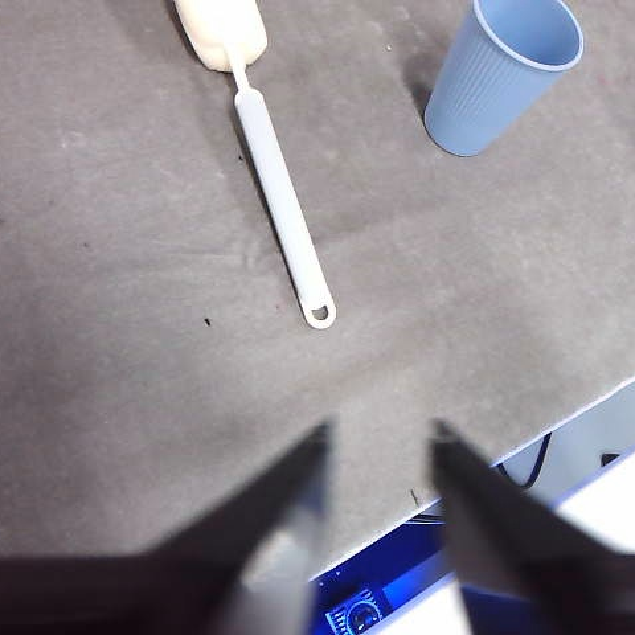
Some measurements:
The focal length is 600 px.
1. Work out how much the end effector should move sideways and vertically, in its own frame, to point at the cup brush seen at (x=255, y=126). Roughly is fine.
left by 8 cm; up by 5 cm
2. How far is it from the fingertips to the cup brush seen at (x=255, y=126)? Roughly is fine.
31 cm
